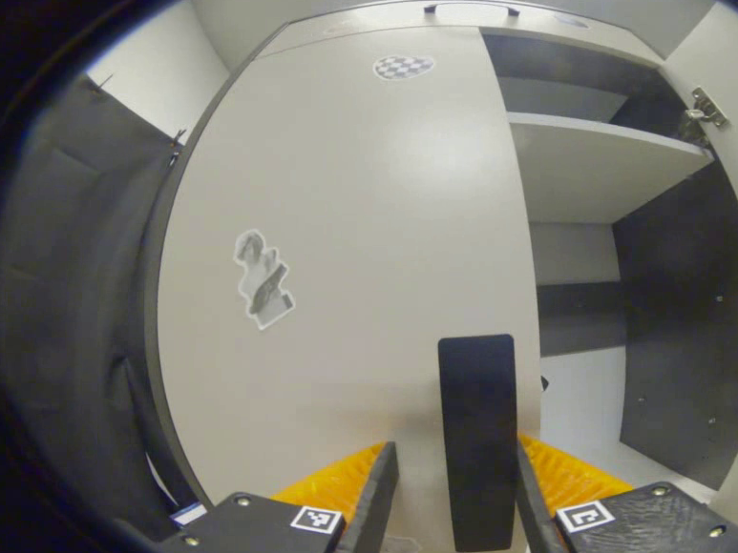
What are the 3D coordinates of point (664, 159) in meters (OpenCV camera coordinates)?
(0.290, -0.150, 0.182)

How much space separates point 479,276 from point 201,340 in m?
0.213

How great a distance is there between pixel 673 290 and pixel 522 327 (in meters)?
0.318

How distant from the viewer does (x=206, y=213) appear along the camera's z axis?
0.757ft

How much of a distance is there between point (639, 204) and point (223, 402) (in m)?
0.552

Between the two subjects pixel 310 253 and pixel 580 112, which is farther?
pixel 580 112

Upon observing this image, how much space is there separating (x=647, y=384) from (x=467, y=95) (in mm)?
493

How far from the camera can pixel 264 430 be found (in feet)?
0.607

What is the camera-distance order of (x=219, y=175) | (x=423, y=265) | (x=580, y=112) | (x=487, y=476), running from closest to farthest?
1. (x=487, y=476)
2. (x=423, y=265)
3. (x=219, y=175)
4. (x=580, y=112)

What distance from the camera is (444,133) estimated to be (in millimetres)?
190

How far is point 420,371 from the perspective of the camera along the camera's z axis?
16.5cm

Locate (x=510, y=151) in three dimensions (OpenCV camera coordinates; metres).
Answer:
(0.091, -0.100, 0.177)

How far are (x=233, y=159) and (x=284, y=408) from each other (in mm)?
226

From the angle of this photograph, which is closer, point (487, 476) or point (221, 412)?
point (487, 476)

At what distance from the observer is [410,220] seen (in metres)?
0.184

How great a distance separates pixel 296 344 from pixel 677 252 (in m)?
0.443

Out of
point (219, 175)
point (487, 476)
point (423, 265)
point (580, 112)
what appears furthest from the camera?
point (580, 112)

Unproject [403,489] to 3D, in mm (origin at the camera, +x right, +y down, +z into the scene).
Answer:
(11, 148, 145)

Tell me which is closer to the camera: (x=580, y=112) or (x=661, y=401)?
(x=661, y=401)

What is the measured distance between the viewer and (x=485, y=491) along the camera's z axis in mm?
110

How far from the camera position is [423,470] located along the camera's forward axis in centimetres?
14.7

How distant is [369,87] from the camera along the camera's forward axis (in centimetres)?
21.5

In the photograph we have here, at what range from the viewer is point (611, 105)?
287 mm
